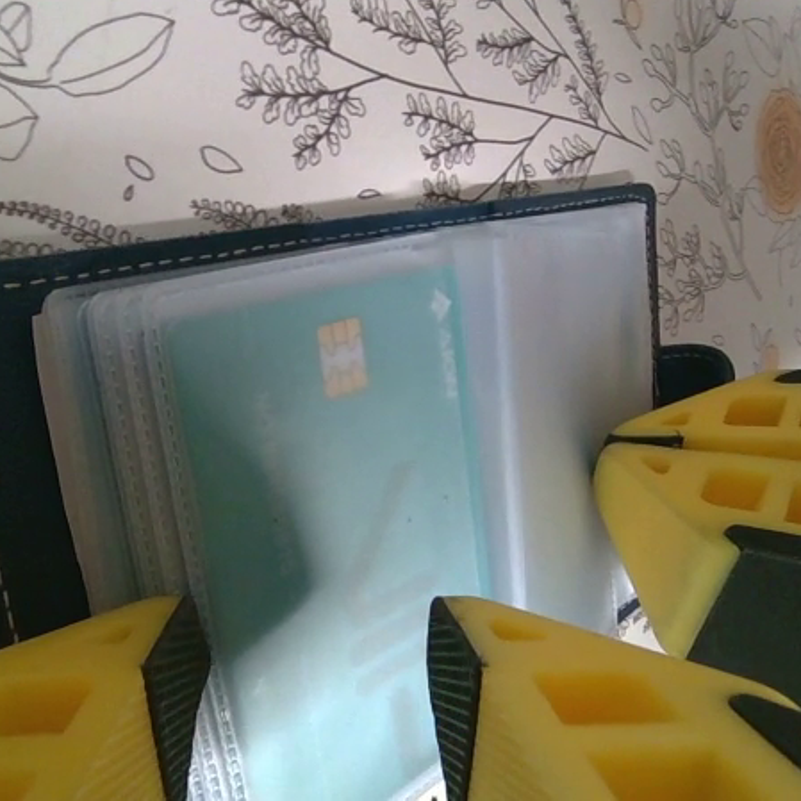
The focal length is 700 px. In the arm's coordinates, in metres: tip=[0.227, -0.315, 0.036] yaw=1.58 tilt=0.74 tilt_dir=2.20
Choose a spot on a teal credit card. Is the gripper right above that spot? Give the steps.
Teal credit card: at (330, 462)
Going straight down, the gripper lands at: (266, 602)
Error right in the image ≈ 0.011 m
Error up in the image ≈ 0.020 m
Image right, in the arm's axes = (cos(yaw), sin(yaw)) = (cos(1.58), sin(1.58)) = (-0.009, 1.000)
Image up, in the arm's axes = (-sin(yaw), cos(yaw)) = (-1.000, -0.009)
Move = error right · image right + error up · image up = 0.011 · (-0.009, 1.000) + 0.020 · (-1.000, -0.009) = (-0.020, 0.011) m
Goal = tip + move = (0.227, -0.315) + (-0.020, 0.011) = (0.207, -0.304) m
Length of the move = √((-0.020)² + 0.011²) = 0.023 m
Lined up (within 0.02 m)? 0.023 ≥ 0.02, so no
